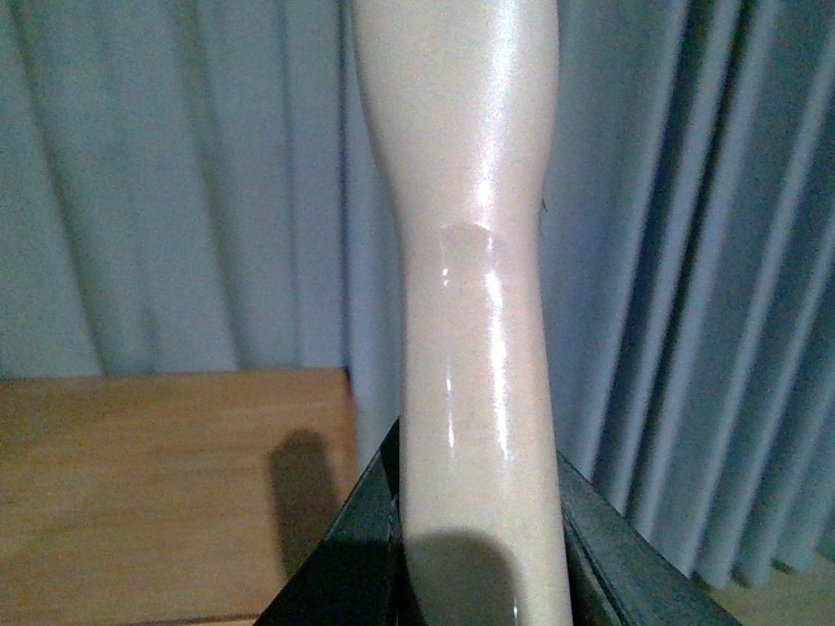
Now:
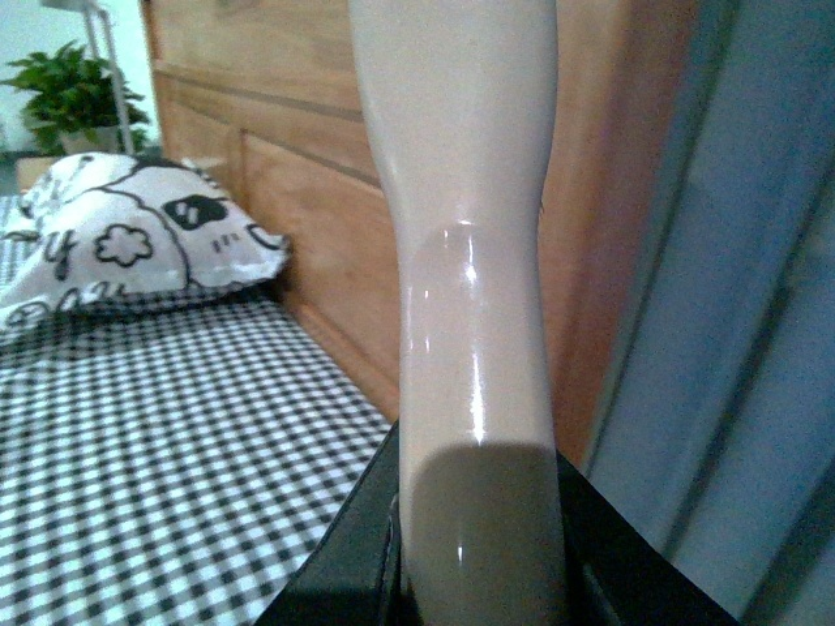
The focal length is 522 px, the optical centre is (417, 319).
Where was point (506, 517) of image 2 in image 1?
moved
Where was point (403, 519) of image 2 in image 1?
on the gripper
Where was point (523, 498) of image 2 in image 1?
on the gripper
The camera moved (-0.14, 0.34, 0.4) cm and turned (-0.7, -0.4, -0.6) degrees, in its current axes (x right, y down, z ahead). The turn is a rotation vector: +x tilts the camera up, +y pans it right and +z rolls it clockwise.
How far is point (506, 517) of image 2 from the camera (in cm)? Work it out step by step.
In image 1: it moved, so can't triangulate
Estimated depth ≈ 6.8 cm
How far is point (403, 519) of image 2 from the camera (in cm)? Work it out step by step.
In image 1: it moves with the camera, so can't triangulate
Estimated depth ≈ 7.2 cm
